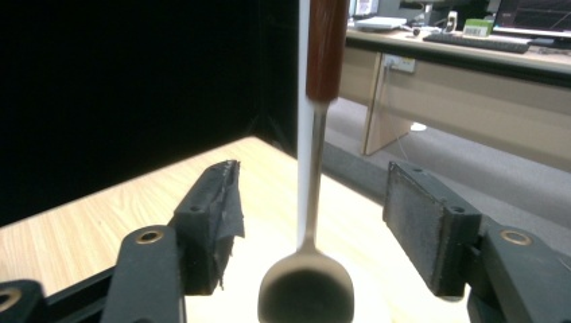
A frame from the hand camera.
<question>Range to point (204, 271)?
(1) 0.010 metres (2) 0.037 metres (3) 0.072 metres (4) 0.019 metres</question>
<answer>3</answer>
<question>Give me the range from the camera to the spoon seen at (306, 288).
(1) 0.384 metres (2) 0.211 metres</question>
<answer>2</answer>
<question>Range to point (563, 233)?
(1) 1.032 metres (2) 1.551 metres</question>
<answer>2</answer>
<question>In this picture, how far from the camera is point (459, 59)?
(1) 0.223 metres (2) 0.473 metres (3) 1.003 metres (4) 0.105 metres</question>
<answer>3</answer>
